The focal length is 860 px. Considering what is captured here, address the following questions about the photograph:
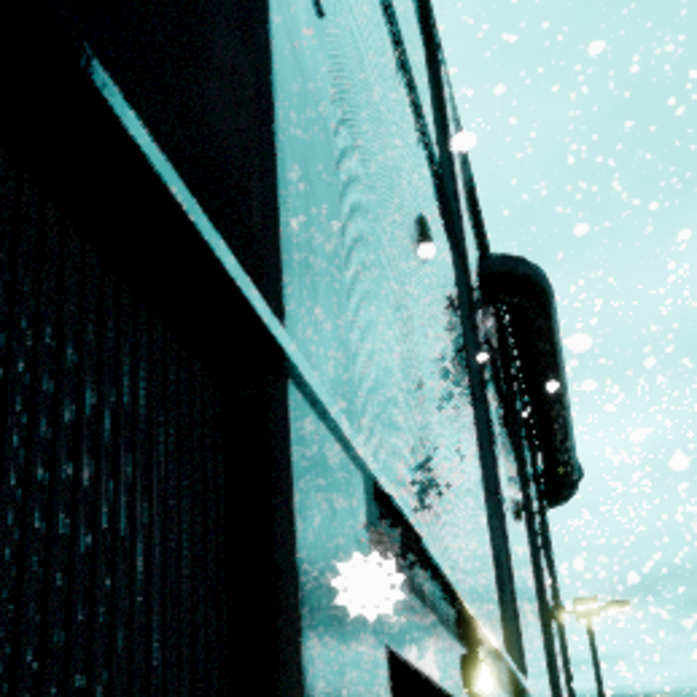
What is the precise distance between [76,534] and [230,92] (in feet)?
7.00

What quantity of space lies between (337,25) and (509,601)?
21.3 ft

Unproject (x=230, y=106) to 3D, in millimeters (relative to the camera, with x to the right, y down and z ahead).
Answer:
(-454, -863, 3397)

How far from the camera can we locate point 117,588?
1853 mm

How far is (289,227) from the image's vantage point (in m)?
3.24

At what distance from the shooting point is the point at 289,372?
278 cm

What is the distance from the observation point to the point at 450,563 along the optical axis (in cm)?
694

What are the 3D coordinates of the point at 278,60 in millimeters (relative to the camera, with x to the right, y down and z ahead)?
(-292, -1082, 3632)

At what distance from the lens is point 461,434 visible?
9550 mm

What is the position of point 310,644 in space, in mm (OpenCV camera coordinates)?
(-109, 873, 2426)

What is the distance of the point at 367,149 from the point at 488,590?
4.90 metres

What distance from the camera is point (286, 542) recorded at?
2.49 meters

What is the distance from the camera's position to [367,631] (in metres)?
3.09

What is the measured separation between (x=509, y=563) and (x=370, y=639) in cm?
754

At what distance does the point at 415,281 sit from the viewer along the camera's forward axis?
822cm

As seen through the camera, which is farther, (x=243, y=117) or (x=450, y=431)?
(x=450, y=431)

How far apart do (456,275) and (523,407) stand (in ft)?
45.4

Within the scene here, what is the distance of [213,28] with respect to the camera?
3628 mm

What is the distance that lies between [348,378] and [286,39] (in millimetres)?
1412
